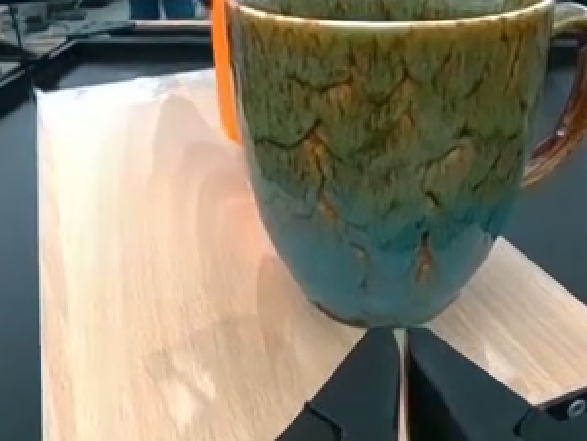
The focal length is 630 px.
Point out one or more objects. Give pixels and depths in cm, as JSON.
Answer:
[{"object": "brown mug", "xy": [394, 125], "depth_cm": 17.4}]

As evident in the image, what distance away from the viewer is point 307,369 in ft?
0.72

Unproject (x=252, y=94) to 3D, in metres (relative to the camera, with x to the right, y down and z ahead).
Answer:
(-0.012, -0.037, 0.193)

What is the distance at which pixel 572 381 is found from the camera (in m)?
0.21

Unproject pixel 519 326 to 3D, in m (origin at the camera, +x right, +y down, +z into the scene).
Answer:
(0.085, 0.040, 0.231)

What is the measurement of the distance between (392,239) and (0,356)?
0.22 metres

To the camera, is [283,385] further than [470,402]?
Yes

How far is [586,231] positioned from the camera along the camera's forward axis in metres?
0.38

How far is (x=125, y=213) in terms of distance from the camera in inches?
12.93

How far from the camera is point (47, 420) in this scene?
0.688 ft

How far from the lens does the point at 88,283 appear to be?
276mm

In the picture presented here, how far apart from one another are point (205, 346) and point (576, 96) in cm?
17.6

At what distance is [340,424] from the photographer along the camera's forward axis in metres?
0.07

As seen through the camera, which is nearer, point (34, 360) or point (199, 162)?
point (34, 360)

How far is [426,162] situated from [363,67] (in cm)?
3.3

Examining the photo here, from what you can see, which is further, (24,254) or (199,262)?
(24,254)

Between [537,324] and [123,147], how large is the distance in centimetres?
27.4

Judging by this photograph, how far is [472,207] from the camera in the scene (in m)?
0.20
